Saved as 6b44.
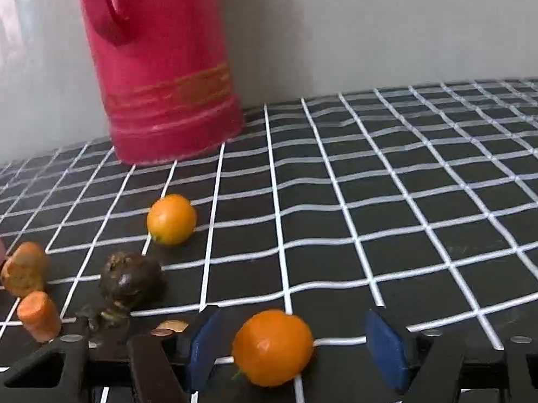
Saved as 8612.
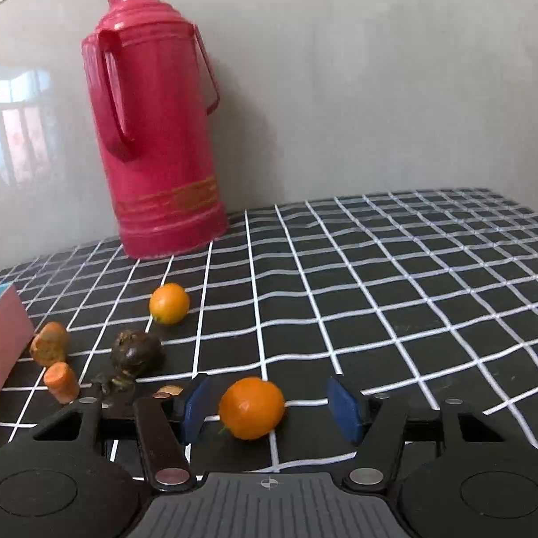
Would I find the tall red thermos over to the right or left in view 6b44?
left
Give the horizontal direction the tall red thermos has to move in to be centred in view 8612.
right
